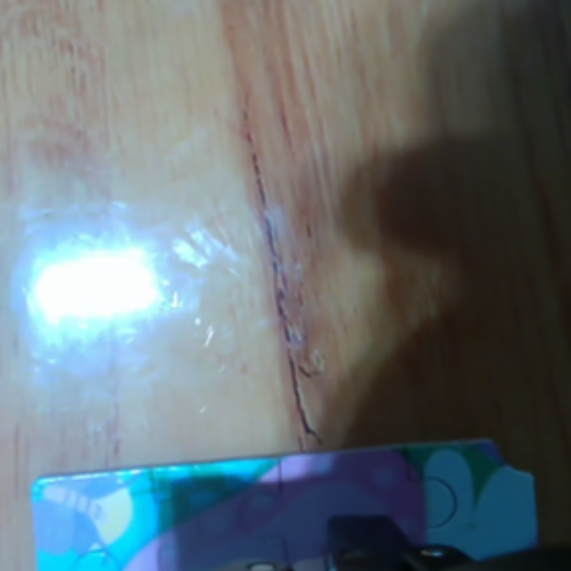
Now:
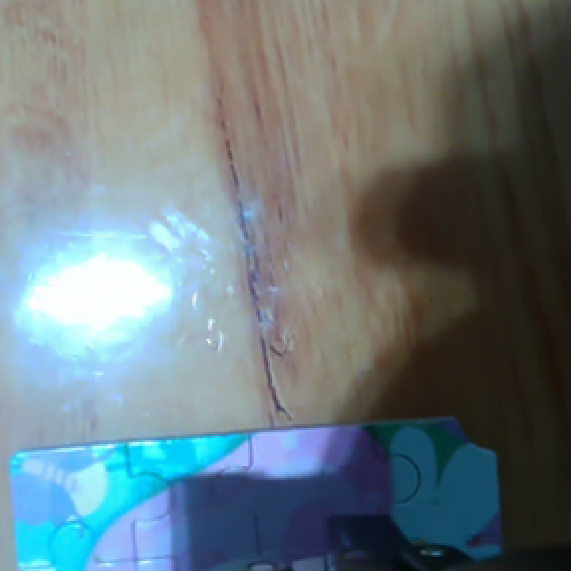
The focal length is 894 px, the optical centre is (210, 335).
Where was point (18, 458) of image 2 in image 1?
[40, 485]
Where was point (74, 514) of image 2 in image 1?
[97, 542]
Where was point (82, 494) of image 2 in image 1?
[106, 521]
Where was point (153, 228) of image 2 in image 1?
[178, 246]
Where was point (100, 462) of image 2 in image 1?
[124, 489]
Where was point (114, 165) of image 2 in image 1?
[135, 180]
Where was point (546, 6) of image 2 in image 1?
out of view
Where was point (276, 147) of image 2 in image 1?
[304, 161]
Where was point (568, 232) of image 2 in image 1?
out of view
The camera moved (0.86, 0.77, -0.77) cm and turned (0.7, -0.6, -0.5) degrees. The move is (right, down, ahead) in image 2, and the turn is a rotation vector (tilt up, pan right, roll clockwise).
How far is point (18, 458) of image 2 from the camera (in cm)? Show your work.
In image 1: (40, 485)
Lens distortion: small
Without the rotation = (40, 485) rotated by (-0.7, 0.6, 0.5) degrees = (48, 495)
Shift in y = 495 - 458 = 37 px
Pixels from centre = 495 - 335 = 160 px
Depth = (focal length × move down - pixels from centre × move ahead) / shift = (894 × 0.77 - 160 × (-0.77)) / 37 = (688.38 - (-123.2)) / 37 = 811.58 / 37 = 21.9 cm
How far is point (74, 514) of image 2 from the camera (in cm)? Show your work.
In image 1: (97, 542)
Lens distortion: small
Without the rotation = (97, 542) rotated by (-0.7, 0.6, 0.5) degrees = (104, 552)
Shift in y = 552 - 514 = 38 px
Pixels from centre = 552 - 335 = 217 px
Depth = (focal length × move down - pixels from centre × move ahead) / shift = (894 × 0.77 - 217 × (-0.77)) / 38 = (688.38 - (-167.09)) / 38 = 855.47 / 38 = 22.5 cm
